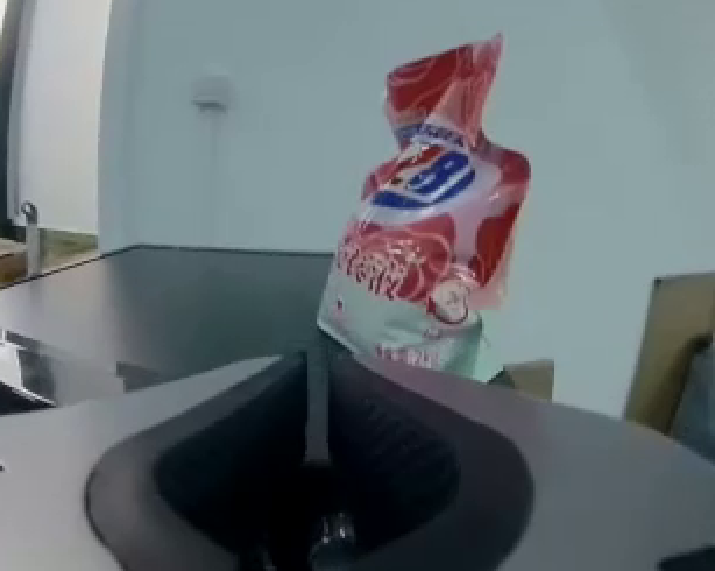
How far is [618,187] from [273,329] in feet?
3.63

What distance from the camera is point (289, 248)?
3.191 ft

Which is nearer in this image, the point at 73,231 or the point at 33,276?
the point at 33,276

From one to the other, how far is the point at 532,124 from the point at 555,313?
0.56 meters

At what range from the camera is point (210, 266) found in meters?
0.56

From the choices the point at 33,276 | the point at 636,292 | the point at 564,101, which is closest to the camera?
the point at 33,276

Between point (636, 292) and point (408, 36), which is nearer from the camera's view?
point (408, 36)

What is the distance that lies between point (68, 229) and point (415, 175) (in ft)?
5.83

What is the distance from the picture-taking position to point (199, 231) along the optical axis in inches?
37.80

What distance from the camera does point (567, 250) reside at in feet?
3.26

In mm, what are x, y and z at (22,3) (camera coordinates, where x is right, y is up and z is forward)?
(-1823, 1384, 982)

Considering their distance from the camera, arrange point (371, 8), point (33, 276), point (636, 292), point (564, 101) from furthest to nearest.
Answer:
point (636, 292) → point (564, 101) → point (371, 8) → point (33, 276)

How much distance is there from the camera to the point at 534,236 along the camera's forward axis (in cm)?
97.7

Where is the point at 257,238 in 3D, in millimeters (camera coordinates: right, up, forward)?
(-280, 124, 965)

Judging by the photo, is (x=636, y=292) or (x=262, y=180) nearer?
(x=262, y=180)

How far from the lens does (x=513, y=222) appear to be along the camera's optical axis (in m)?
0.23

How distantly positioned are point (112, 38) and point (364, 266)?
1184mm

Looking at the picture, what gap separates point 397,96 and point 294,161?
0.67 meters

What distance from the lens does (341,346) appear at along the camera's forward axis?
0.32m

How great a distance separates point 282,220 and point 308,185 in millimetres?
122

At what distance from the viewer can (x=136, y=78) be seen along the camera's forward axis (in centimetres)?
81.7

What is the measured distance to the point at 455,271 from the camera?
0.777ft

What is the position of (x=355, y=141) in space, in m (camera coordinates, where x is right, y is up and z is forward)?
(-0.001, 0.381, 0.888)
